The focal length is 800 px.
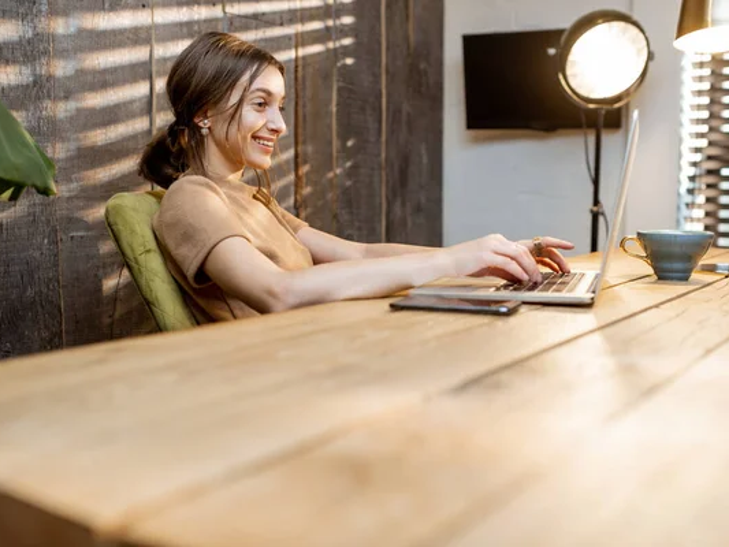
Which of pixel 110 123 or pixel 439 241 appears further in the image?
pixel 439 241

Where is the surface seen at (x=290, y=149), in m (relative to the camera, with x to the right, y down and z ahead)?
(-0.25, -0.42, 2.69)

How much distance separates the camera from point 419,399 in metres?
0.62

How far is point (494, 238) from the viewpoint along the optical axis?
1358 millimetres

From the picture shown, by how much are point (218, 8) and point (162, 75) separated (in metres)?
0.32

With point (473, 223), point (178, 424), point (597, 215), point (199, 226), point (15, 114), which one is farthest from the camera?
point (473, 223)

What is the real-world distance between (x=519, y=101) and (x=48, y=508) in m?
3.02

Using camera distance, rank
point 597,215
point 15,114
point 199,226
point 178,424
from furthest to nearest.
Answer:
point 597,215
point 15,114
point 199,226
point 178,424

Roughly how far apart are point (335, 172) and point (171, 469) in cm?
249

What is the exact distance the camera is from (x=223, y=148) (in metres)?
1.72

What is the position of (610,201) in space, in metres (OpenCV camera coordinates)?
(0.99, -0.29, 3.21)

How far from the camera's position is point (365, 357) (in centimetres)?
78

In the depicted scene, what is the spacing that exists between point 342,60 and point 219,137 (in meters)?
1.31

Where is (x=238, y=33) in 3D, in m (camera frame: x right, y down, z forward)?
(-0.38, -0.73, 2.44)

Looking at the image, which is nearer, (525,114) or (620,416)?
(620,416)

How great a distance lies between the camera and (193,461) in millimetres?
472

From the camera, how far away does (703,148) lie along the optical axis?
3.07 m

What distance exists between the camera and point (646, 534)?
38 cm

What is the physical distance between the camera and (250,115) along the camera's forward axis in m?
1.70

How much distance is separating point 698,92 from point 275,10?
1.65m

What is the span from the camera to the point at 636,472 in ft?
1.53

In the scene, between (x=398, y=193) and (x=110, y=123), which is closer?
(x=110, y=123)

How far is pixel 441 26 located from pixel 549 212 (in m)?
0.94
